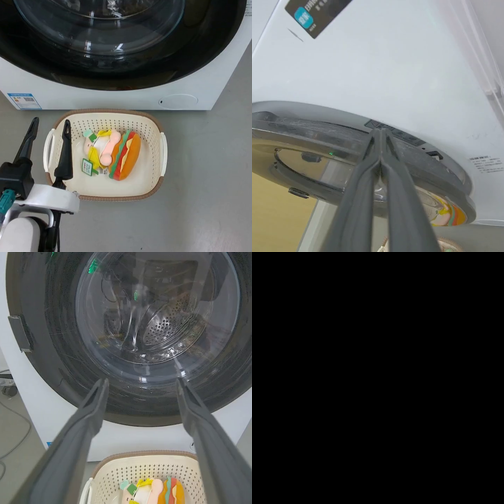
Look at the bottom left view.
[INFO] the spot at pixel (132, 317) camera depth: 14.0 in
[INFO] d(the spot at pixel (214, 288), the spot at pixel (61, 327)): 11.6 in
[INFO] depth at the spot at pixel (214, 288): 11.9 in
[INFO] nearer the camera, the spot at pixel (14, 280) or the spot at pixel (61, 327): the spot at pixel (14, 280)
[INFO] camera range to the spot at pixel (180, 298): 13.1 in
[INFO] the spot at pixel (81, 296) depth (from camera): 12.2 in
